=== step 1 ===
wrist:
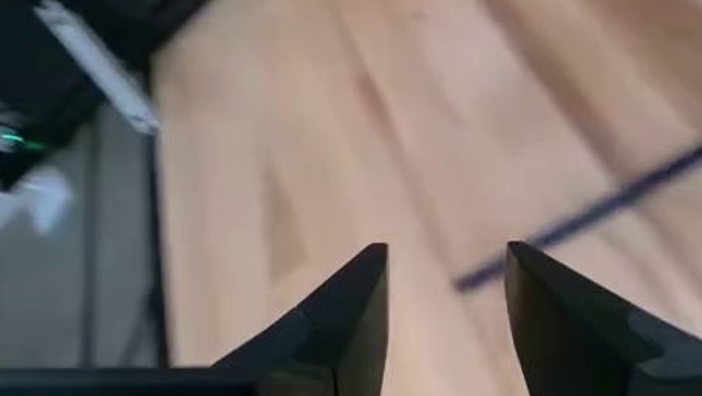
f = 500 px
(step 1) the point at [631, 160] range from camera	22.9 cm
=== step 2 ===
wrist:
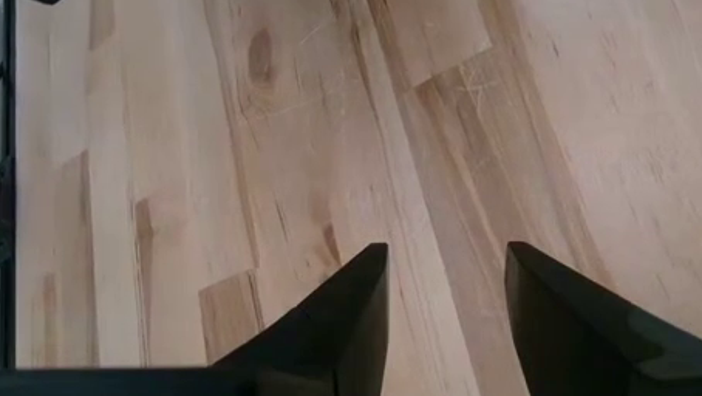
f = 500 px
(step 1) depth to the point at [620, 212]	22.5 cm
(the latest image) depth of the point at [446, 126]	18.8 cm
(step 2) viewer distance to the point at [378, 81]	21.0 cm
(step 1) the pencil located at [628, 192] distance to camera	22.5 cm
